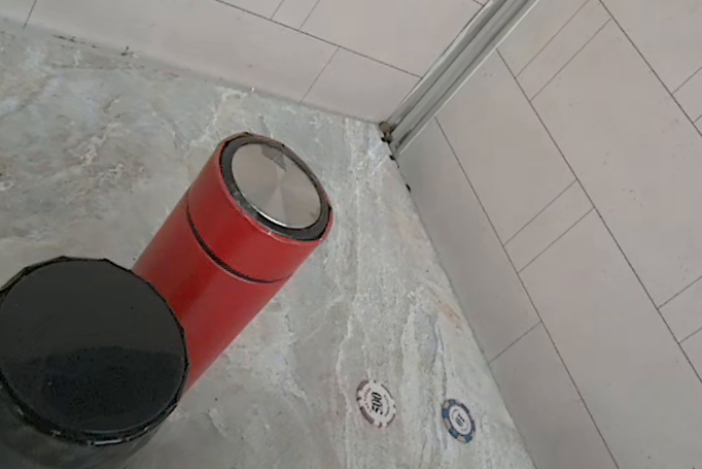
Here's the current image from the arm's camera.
Query: the lid near (88, 344), width
Result: 0.052 metres, roughly.
